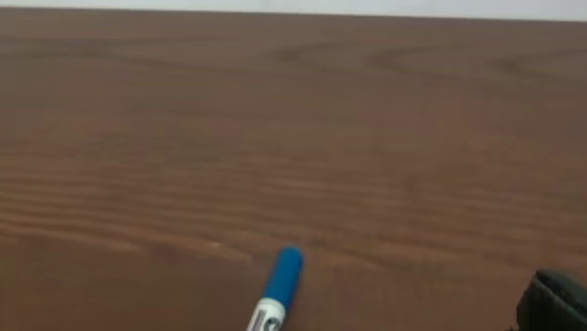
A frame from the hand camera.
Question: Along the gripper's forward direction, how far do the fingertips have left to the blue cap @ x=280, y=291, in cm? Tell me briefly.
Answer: 14.4 cm.

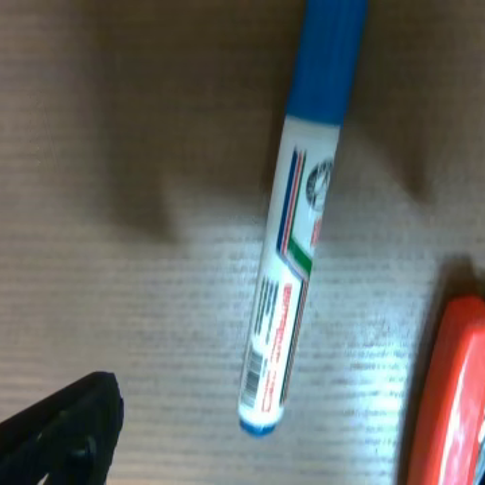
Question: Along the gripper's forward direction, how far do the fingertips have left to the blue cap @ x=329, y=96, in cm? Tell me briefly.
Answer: 4.1 cm.

